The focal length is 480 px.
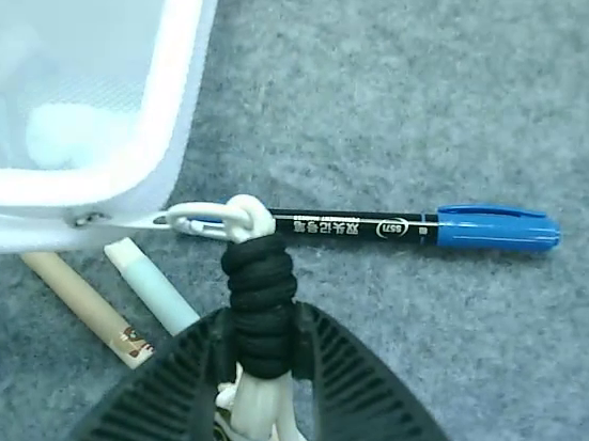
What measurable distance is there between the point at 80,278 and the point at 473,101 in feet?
0.550

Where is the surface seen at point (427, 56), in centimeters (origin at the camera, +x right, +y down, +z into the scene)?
(5.3, -6.5, 19.3)

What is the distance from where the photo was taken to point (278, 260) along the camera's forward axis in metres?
0.116

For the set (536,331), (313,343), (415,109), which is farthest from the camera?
(415,109)

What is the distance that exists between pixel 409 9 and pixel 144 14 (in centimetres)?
11.3

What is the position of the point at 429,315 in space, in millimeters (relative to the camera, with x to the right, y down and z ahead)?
(49, 34, 174)

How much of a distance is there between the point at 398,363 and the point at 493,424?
0.121 ft

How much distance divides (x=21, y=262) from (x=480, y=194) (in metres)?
0.184

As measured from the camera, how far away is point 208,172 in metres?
0.196

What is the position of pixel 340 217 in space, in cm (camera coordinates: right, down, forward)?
(1.7, -0.1, 17.5)

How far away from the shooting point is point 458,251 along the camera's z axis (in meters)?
0.177

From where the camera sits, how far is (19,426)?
7.30 inches

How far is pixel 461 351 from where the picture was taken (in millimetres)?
171

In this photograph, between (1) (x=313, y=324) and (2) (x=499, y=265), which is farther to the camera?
(2) (x=499, y=265)

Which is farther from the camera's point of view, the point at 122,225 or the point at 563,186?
the point at 563,186

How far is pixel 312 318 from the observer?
11.9 centimetres

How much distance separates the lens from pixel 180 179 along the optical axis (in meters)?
0.196

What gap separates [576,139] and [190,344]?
0.158 m

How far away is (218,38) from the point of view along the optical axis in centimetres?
20.6

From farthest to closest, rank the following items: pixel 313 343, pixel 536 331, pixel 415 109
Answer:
1. pixel 415 109
2. pixel 536 331
3. pixel 313 343

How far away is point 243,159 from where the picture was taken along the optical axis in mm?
195

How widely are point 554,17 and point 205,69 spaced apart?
140 millimetres

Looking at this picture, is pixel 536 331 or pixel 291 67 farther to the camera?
pixel 291 67
